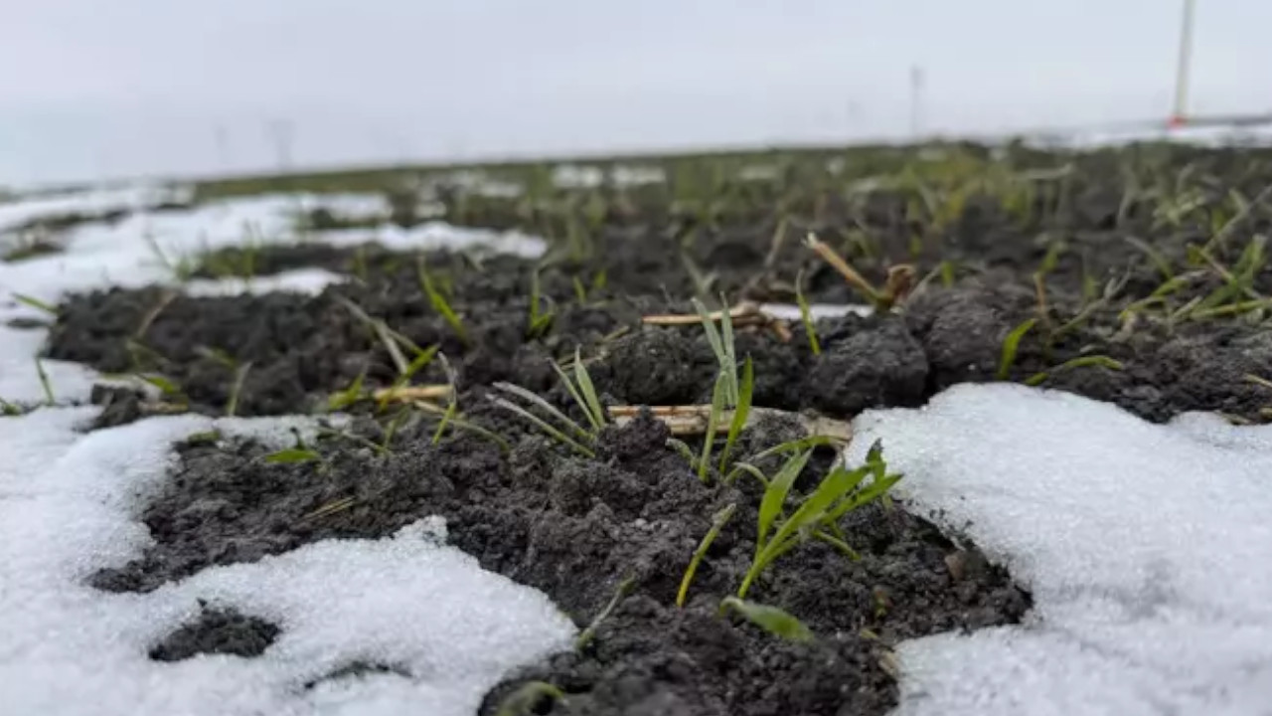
**Question:** What is the depth value of the green sprout at (814,508)? Roughly is fine.
**Answer:** That's 26 inches.

**Question:** How far is the blade of grass at (739,412) from me, looking through this camera? Roughly is fine.
**Answer:** About 29 inches.

